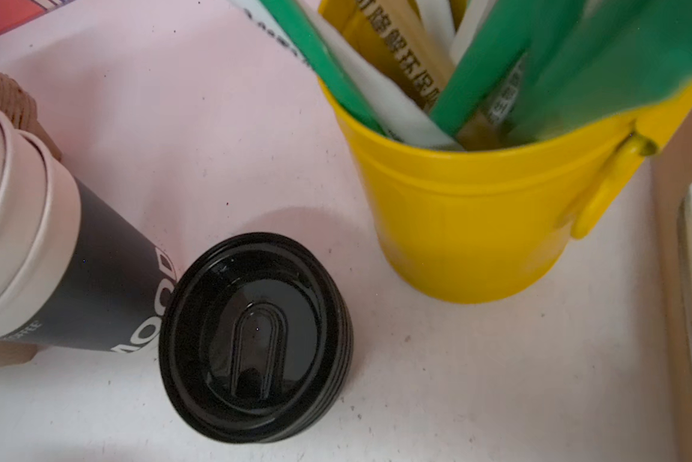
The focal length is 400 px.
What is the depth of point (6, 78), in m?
0.288
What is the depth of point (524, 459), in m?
0.174
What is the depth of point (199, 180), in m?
0.288
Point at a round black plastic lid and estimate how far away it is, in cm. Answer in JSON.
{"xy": [255, 346], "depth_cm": 19.9}
